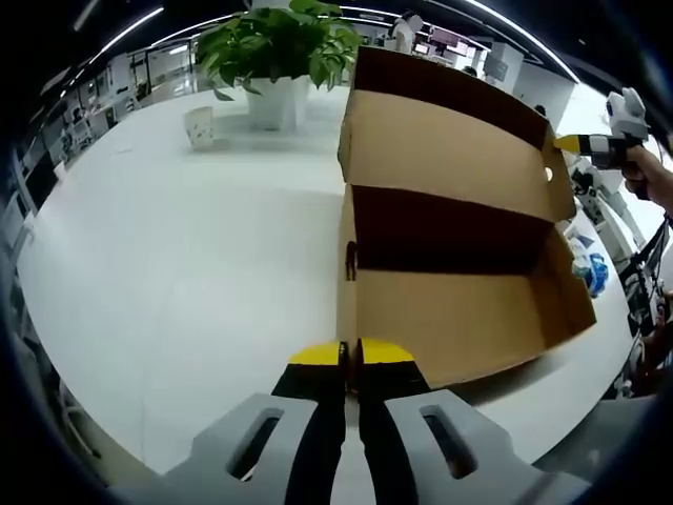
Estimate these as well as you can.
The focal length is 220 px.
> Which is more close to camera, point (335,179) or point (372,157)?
point (372,157)
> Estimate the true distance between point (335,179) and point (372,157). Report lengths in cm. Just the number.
14.2
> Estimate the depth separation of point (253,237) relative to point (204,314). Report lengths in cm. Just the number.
6.6
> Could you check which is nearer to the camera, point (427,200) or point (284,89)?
point (427,200)
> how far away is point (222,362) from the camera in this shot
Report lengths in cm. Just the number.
15.6
